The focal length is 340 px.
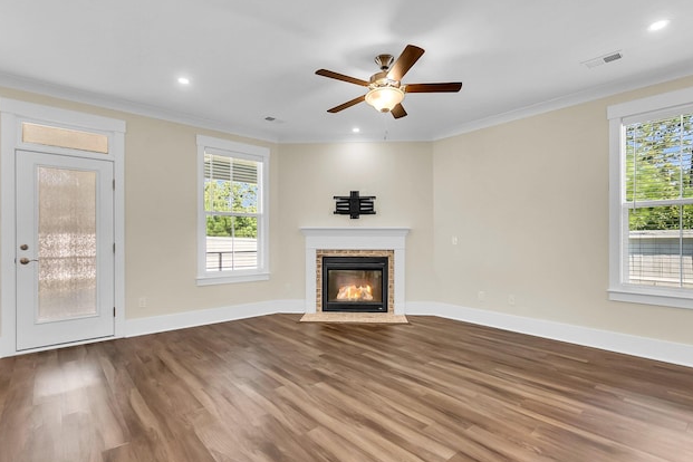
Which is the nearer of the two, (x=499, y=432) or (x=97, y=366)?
(x=499, y=432)

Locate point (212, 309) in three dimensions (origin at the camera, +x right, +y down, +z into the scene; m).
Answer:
(-1.84, 1.08, 4.69)

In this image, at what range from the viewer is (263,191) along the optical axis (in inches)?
206

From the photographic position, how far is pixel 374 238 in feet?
17.0

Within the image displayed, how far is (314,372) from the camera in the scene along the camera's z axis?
295 centimetres

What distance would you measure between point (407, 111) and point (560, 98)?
1.71 m

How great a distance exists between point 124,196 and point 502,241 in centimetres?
471

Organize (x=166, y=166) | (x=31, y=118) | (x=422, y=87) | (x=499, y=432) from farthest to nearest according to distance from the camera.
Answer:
(x=166, y=166), (x=31, y=118), (x=422, y=87), (x=499, y=432)

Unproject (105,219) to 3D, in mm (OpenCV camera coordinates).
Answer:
(-2755, -134, 3901)

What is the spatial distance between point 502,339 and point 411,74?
3.06m

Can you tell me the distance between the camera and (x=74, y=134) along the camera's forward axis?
3753 millimetres

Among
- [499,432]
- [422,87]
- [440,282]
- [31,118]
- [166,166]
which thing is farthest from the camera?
[440,282]

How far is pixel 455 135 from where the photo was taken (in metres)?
4.95

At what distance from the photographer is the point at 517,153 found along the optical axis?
433 cm

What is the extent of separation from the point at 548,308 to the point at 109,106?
561 centimetres

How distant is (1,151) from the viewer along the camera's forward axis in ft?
11.0

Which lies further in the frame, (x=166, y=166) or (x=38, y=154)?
(x=166, y=166)

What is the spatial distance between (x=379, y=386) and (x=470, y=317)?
99.7 inches

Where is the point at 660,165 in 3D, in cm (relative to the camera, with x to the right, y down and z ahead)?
(307, -64, 335)

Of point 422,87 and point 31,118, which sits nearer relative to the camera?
point 422,87

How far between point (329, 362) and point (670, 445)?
7.73 ft

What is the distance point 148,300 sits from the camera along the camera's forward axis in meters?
4.18

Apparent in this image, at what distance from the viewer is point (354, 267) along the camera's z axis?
5.24 meters
